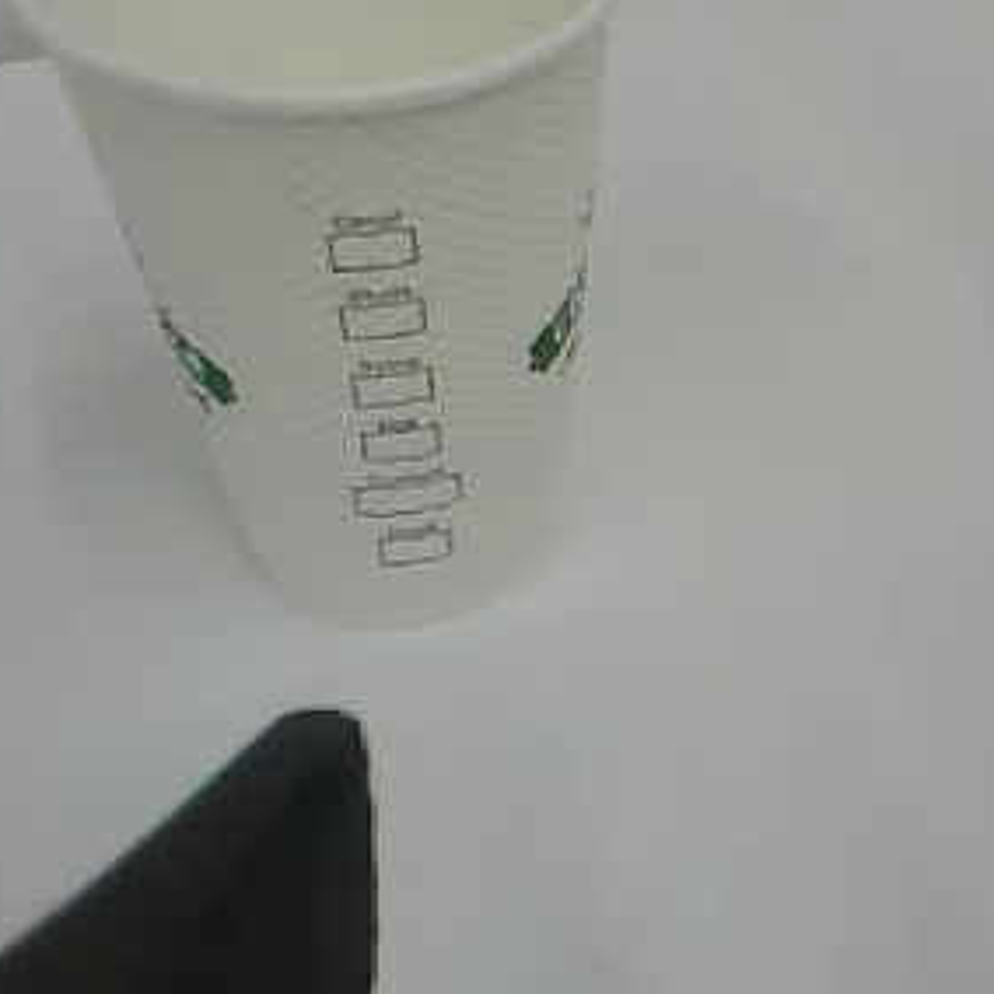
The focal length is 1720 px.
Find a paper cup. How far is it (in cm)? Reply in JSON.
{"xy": [323, 36], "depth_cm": 30.2}
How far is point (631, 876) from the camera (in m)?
0.269
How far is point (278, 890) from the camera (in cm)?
9.9
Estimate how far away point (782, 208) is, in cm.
41.2
